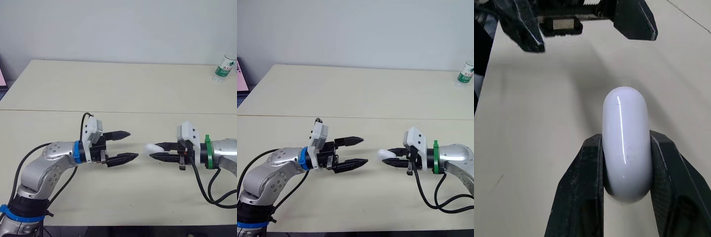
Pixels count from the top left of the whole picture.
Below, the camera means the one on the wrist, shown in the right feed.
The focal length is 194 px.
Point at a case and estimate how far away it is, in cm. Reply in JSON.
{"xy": [625, 138], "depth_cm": 7.6}
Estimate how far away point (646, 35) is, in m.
0.122
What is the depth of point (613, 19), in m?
0.155
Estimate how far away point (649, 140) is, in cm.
8.1
